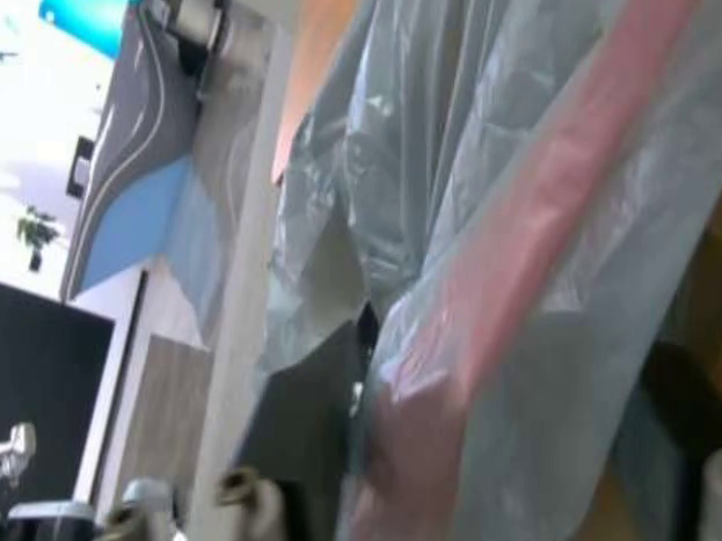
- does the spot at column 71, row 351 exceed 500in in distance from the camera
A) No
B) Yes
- A)
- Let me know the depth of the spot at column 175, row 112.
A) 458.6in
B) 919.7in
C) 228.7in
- C)
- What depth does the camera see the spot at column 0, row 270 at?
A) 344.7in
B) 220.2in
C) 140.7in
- B)
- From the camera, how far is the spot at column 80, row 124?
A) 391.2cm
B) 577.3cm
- B)
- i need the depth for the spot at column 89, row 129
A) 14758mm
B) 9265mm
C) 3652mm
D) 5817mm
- D)
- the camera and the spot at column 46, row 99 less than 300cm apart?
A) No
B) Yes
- A)
